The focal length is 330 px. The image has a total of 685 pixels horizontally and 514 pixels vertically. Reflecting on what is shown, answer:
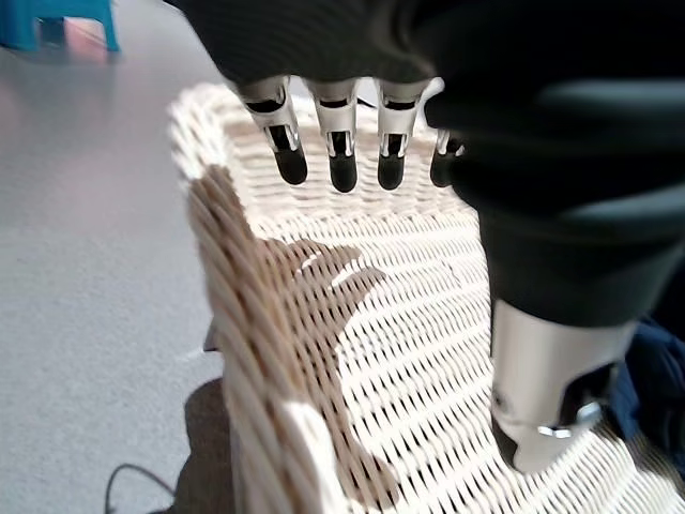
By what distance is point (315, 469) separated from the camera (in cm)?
7.6

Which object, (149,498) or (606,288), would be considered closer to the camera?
(606,288)

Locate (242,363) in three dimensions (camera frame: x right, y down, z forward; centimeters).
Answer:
(-2.7, 2.2, 8.5)

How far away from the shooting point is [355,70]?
74mm

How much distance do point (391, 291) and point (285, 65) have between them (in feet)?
0.45

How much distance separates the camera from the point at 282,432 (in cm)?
7.8

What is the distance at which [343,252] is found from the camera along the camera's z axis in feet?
0.65

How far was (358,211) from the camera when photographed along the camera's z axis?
8.85 inches

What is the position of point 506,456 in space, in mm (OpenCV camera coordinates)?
(40, 46, 85)

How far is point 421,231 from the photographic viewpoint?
24.0cm

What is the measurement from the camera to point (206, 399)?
0.538ft

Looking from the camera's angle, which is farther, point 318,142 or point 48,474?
point 318,142

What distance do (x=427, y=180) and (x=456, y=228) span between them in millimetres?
46

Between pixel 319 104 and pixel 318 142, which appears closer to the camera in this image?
pixel 319 104

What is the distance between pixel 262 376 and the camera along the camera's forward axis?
84mm

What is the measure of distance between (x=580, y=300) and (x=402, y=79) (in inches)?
2.65

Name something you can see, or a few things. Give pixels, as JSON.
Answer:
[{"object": "blue stool", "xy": [75, 9]}]

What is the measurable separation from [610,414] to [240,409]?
8.97 inches
